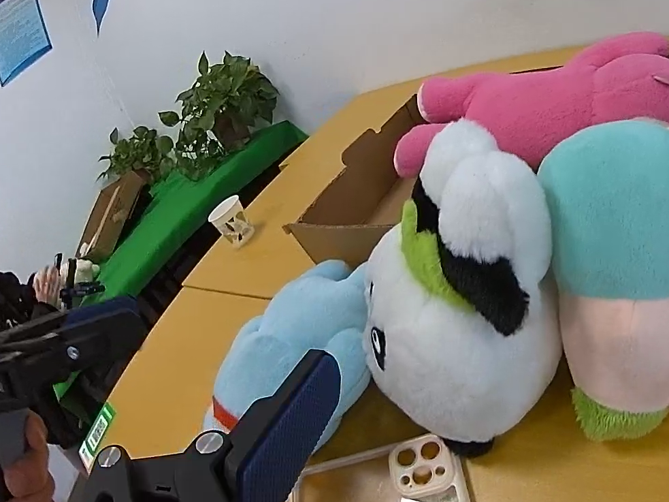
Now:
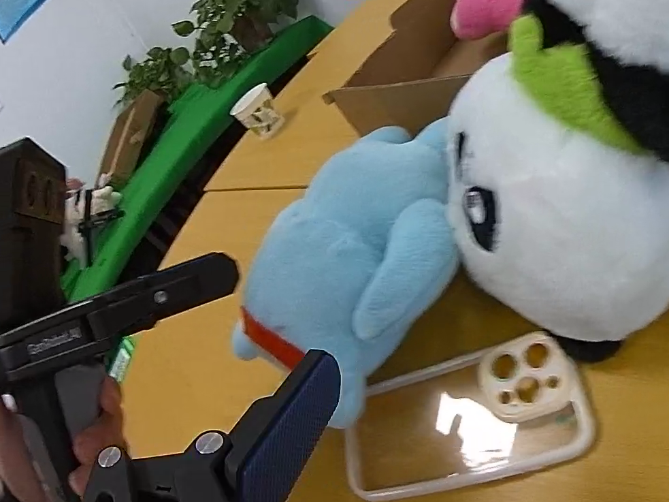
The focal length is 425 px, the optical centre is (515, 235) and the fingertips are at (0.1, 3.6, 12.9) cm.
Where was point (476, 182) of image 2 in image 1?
[375, 325]
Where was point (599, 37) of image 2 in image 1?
[441, 233]
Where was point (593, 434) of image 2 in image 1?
out of view
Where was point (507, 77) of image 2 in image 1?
[397, 249]
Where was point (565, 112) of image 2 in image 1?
[425, 282]
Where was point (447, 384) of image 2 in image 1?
[364, 468]
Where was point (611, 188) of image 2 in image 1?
[454, 338]
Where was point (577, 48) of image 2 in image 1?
[432, 236]
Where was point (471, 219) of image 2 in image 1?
[375, 349]
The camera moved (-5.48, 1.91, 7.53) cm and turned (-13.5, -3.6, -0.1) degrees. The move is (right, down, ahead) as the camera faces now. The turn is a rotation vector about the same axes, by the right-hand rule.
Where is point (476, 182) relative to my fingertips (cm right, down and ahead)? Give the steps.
Same point in image 1: (375, 325)
Lens distortion: too large to triangulate
Depth by eye ≈ 19.8 cm
Right of the camera = (x - centre x) × depth / focal length = (476 - 515) × 19.8 / 425 = -1.8 cm
Down from the camera = (y - centre y) × depth / focal length = (182 - 235) × 19.8 / 425 = -2.5 cm
From the fingertips = (right, down, depth) - fingertips = (-1.8, -2.5, 19.8) - (0.1, 3.6, 12.9) = (-1.9, -6.1, 6.9) cm
Between the fingers? no
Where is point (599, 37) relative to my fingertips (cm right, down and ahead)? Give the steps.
Same point in image 1: (441, 233)
Lens distortion: significant, but it mostly cancels in the depth
Corrected for the turn = (441, 233) rotated by (13.5, 3.6, 0.1) degrees = (467, 131)
Disparity in x = 467 - 599 = -132 px
Pixels from centre = 467 - 515 = -48 px
Depth = (focal length × move right - pixels from centre × move ahead) / disparity = (425 × (-5.48) - (-48) × 7.53) / (-132) = (-2329 - (-361.44)) / (-132) = -1967.56 / (-132) = 14.9 cm
Right of the camera ≈ 3.3 cm
Down from the camera ≈ -7.7 cm
From the fingertips = (right, down, depth) - fingertips = (3.3, -7.7, 14.9) - (0.1, 3.6, 12.9) = (3.2, -11.3, 2.0) cm
Between the fingers? no
